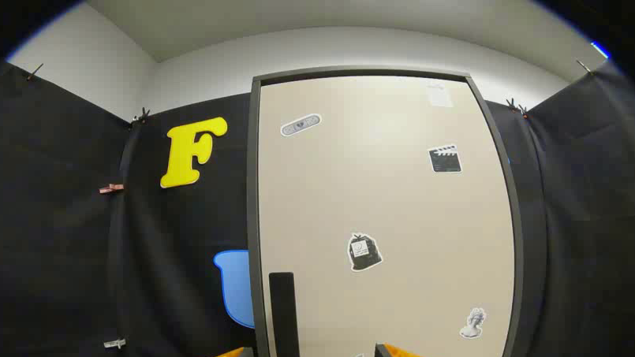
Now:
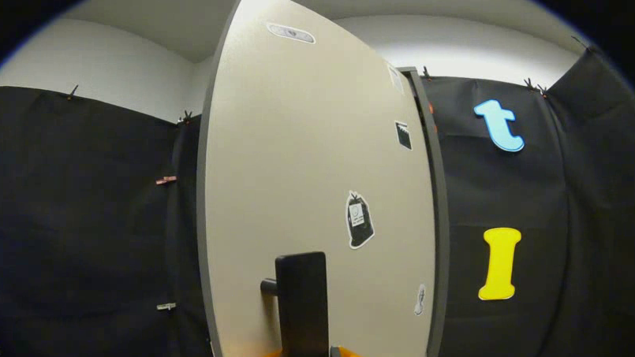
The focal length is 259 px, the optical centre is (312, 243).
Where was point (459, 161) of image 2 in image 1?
hidden
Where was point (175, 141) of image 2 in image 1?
[126, 143]
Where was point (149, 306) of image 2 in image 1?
[96, 344]
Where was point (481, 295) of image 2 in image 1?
hidden
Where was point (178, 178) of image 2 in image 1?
[126, 187]
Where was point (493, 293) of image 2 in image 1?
hidden
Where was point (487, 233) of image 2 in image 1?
hidden
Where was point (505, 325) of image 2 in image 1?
hidden
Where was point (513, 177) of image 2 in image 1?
hidden
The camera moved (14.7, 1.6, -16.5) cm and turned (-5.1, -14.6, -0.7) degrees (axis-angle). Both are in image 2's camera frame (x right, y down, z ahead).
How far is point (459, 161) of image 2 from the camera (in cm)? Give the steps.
Same point in image 1: hidden, so can't triangulate
Depth by eye ≈ 78.7 cm
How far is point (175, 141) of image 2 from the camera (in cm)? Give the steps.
Same point in image 1: (126, 143)
Lens distortion: too large to triangulate
Depth by eye ≈ 121.5 cm
